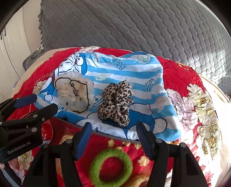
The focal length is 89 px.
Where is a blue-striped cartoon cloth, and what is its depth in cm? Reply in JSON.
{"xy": [127, 70], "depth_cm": 25.7}
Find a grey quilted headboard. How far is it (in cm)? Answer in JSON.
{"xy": [137, 26], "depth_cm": 32.2}
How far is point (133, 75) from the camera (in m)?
0.252
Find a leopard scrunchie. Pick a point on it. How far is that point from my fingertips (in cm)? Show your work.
Where the fingertips would meet: at (115, 125), depth ≈ 12.9 cm
Leopard scrunchie: at (115, 102), depth ≈ 17.0 cm
Ahead = object depth - fingertip depth = 17.0 - 12.9 = 4.1 cm
Right of the fingertips ≈ 0.1 cm
Down from the fingertips ≈ -3.3 cm
Straight-line distance = √(ahead² + right² + down²) = √(4.1² + 0.1² + (-3.3)²) = 5.3 cm
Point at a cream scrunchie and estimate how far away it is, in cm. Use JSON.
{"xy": [74, 94], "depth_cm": 19.0}
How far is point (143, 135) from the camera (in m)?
0.088
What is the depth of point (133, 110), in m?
0.194
